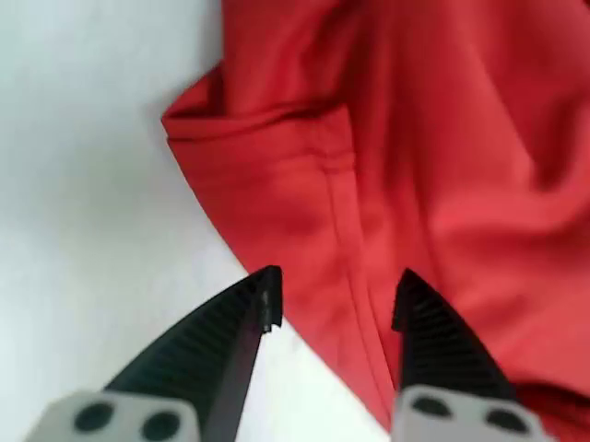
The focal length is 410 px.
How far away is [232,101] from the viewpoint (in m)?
0.144

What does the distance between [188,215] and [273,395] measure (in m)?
0.090

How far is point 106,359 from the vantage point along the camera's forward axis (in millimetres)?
174

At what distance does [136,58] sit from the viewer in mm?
136

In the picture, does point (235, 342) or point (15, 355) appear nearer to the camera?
point (235, 342)

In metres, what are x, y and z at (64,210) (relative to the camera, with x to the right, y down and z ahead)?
(-0.088, -0.004, 0.152)

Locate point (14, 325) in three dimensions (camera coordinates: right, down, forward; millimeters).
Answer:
(-117, 42, 168)

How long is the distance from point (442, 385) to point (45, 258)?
0.485 feet

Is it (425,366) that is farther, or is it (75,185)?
(75,185)

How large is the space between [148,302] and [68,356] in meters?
0.044

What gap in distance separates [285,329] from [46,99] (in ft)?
0.398

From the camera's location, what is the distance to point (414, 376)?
0.085 m

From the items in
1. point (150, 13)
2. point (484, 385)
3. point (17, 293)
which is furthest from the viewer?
point (17, 293)

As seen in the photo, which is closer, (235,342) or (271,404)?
(235,342)

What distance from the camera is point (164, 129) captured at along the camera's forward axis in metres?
0.145

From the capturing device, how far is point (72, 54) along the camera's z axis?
0.136 meters

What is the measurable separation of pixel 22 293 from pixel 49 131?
6.6 centimetres

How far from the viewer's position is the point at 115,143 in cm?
14.5

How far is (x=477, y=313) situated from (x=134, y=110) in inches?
6.43

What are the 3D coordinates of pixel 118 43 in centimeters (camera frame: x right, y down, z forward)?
(-6.0, -5.7, 13.5)

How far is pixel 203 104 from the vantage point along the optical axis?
14.4 cm

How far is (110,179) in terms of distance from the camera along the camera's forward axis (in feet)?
0.489

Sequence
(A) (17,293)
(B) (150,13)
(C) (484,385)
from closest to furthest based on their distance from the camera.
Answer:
(C) (484,385) → (B) (150,13) → (A) (17,293)
